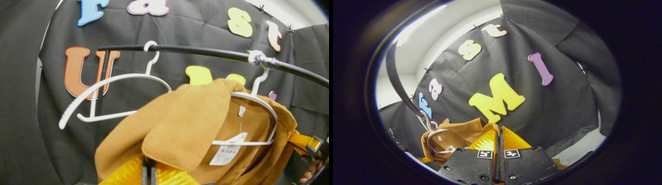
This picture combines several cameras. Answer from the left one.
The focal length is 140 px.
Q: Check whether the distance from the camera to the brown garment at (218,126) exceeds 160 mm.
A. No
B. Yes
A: A
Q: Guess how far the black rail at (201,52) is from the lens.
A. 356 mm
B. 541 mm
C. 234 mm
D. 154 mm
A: C
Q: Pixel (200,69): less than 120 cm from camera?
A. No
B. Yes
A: B
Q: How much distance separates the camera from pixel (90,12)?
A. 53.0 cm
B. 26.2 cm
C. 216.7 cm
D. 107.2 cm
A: A
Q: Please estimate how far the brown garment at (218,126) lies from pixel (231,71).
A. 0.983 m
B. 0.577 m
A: B
